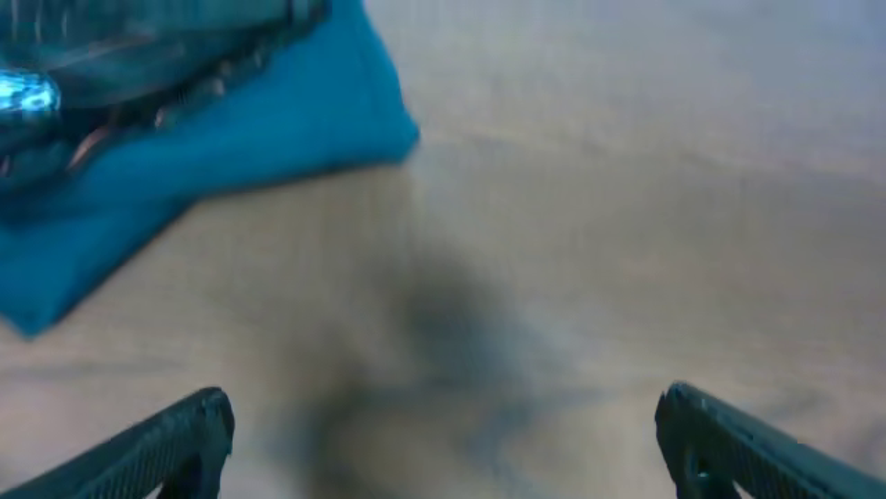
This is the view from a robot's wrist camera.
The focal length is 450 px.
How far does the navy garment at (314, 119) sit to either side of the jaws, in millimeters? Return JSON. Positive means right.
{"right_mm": -77}
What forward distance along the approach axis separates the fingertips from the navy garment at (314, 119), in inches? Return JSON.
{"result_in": 8.0}
